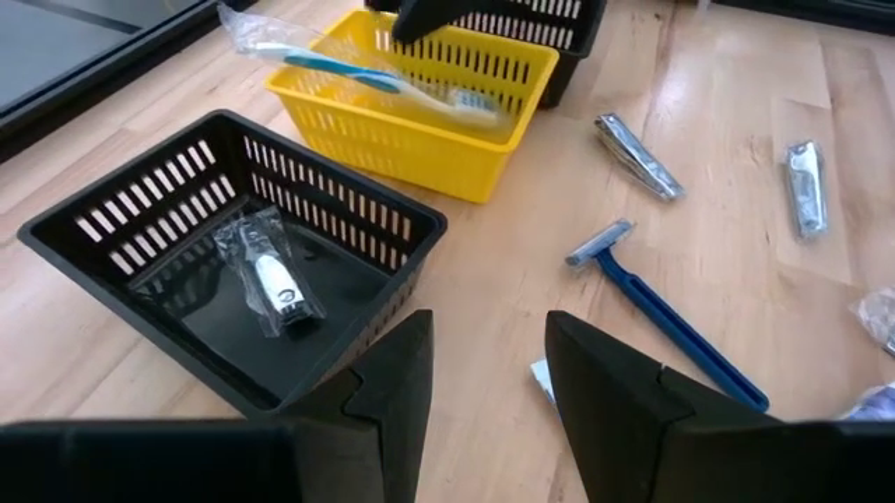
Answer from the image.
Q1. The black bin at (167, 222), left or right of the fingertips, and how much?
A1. 162 mm left

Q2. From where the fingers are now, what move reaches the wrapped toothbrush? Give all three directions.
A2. 56 mm left, 64 mm up and 203 mm forward

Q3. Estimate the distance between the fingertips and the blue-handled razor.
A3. ~153 mm

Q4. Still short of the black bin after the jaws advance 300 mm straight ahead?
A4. No

